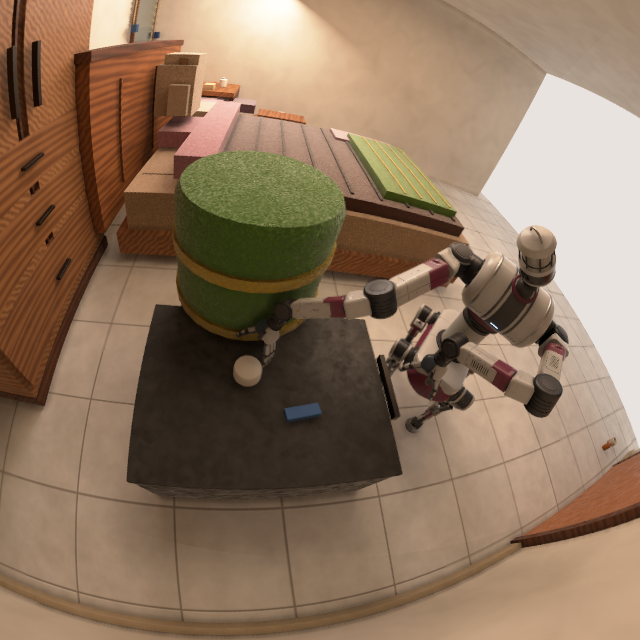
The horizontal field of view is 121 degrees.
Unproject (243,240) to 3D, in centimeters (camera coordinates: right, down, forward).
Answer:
(-21.8, -22.7, 83.0)

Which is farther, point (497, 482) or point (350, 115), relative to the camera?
point (350, 115)

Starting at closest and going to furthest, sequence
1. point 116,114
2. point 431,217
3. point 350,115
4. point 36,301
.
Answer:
point 36,301 → point 116,114 → point 431,217 → point 350,115

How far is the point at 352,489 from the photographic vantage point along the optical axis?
1.26 meters

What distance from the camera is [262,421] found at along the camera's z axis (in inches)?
39.81

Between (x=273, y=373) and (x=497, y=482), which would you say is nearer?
(x=273, y=373)

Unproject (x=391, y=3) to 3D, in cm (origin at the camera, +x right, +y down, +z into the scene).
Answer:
(96.0, -425.2, 240.0)

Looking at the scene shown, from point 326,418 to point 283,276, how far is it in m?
0.54

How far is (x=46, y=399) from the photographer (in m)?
1.12

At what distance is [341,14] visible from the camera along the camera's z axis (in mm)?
2550

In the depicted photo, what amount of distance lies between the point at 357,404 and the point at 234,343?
54.3cm

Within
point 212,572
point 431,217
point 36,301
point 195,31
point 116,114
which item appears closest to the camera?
point 212,572

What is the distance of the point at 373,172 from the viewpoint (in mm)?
2159

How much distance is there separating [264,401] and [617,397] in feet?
14.85

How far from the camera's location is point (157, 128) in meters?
2.14

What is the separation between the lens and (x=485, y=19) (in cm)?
226.8

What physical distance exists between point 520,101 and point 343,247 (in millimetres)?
4889

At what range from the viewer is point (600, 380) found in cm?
265.9

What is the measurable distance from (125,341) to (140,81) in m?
1.85

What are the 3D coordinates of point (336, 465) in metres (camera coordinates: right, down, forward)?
(0.058, 0.508, 0.978)

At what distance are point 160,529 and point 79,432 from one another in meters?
0.63

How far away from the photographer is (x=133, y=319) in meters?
1.60

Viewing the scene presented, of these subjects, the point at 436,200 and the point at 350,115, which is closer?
the point at 436,200
